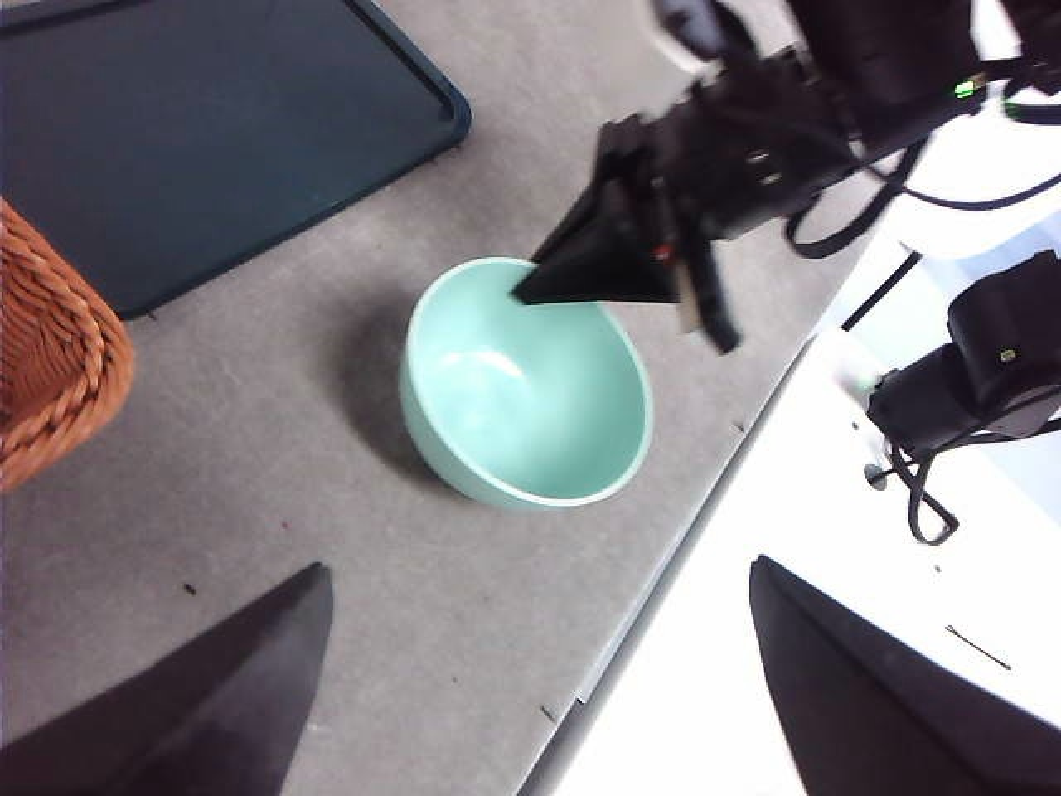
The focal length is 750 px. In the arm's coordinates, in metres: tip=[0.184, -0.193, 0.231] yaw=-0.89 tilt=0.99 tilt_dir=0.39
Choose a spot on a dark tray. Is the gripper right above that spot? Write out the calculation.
Dark tray: at (201, 135)
Where the gripper would land: (329, 757)
Error right in the image ≈ -0.108 m
Error up in the image ≈ 0.278 m
Image right, in the arm's axes = (cos(yaw), sin(yaw)) = (cos(-0.89), sin(-0.89)) = (0.629, -0.777)
Image up, in the arm's axes = (-sin(yaw), cos(yaw)) = (0.777, 0.629)
Move = error right × image right + error up × image up = -0.108 × (0.629, -0.777) + 0.278 × (0.777, 0.629) = (0.148, 0.259) m
New position = tip + move = (0.184, -0.193) + (0.148, 0.259) = (0.332, 0.066) m
Distance to move = √(0.148² + 0.259²) = 0.298 m
Lined up (within 0.02 m)? 0.298 ≥ 0.02, so no
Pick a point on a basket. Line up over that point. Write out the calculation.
Basket: at (50, 382)
Where the gripper would land: (329, 757)
Error right in the image ≈ -0.121 m
Error up in the image ≈ 0.107 m
Image right, in the arm's axes = (cos(yaw), sin(yaw)) = (cos(-0.89), sin(-0.89)) = (0.629, -0.777)
Image up, in the arm's axes = (-sin(yaw), cos(yaw)) = (0.777, 0.629)
Move = error right × image right + error up × image up = -0.121 × (0.629, -0.777) + 0.107 × (0.777, 0.629) = (0.007, 0.161) m
New position = tip + move = (0.184, -0.193) + (0.007, 0.161) = (0.191, -0.032) m
Distance to move = √(0.007² + 0.161²) = 0.161 m
Lined up before the move (within 0.02 m)? 0.161 ≥ 0.02, so no
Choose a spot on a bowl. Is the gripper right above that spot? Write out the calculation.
Bowl: at (523, 407)
Where the gripper would land: (329, 757)
Error right in the image ≈ 0.073 m
Error up in the image ≈ 0.168 m
Image right, in the arm's axes = (cos(yaw), sin(yaw)) = (cos(-0.89), sin(-0.89)) = (0.629, -0.777)
Image up, in the arm's axes = (-sin(yaw), cos(yaw)) = (0.777, 0.629)
Move = error right × image right + error up × image up = 0.073 × (0.629, -0.777) + 0.168 × (0.777, 0.629) = (0.176, 0.049) m
New position = tip + move = (0.184, -0.193) + (0.176, 0.049) = (0.360, -0.144) m
Distance to move = √(0.176² + 0.049²) = 0.183 m
Lined up (within 0.02 m)? 0.183 ≥ 0.02, so no
